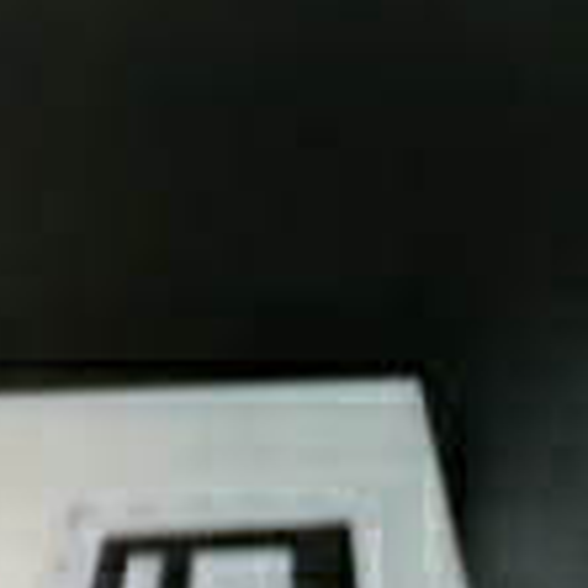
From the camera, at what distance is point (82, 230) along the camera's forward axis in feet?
0.297

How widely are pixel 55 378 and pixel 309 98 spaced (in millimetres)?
33

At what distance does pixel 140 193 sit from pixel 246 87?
0.013m

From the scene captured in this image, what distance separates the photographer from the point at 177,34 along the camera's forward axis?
87mm

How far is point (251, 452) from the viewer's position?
90 millimetres

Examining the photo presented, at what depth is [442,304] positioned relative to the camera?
0.298ft

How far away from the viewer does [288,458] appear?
0.292 ft

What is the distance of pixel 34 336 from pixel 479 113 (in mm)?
50

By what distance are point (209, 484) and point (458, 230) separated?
0.031 meters

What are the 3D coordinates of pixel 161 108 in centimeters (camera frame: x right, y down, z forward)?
(-1.4, -1.1, 8.8)

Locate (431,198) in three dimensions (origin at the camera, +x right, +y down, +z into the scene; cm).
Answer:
(1.5, -0.6, 8.9)

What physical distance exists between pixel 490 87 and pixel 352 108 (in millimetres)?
14

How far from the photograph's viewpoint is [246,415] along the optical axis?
94 mm

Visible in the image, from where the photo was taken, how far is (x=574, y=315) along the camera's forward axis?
0.297 feet

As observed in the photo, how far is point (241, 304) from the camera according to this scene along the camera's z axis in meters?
0.091

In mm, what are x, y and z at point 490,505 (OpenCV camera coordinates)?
(22, 13, 94)

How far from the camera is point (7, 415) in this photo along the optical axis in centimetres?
9.4

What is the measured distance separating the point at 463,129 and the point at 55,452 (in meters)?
0.048
